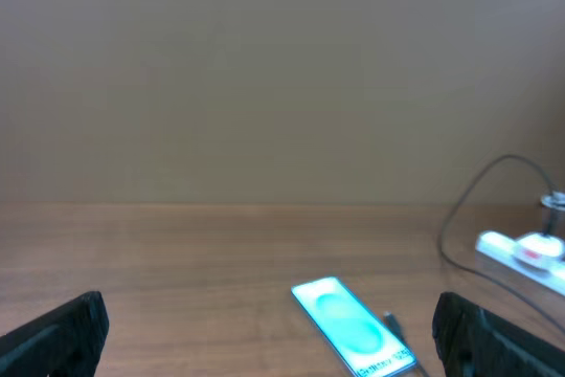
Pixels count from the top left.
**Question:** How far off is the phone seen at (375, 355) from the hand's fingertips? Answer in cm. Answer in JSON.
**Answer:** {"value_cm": 29.5}

